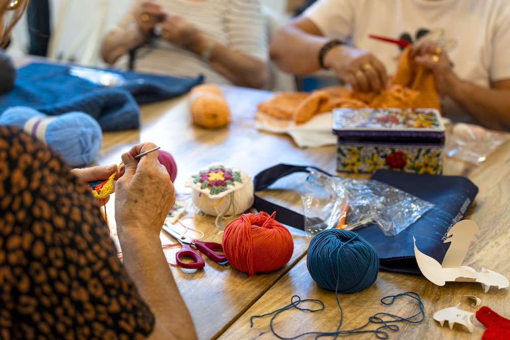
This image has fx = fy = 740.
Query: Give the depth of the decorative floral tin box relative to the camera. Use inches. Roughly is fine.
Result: 46 inches
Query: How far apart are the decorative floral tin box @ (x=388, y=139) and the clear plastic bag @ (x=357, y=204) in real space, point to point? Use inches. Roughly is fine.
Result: 6 inches
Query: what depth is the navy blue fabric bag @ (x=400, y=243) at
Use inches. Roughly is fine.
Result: 38 inches
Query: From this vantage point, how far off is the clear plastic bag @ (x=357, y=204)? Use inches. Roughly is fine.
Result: 42 inches
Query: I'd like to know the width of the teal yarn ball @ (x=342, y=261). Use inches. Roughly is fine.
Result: 3 inches
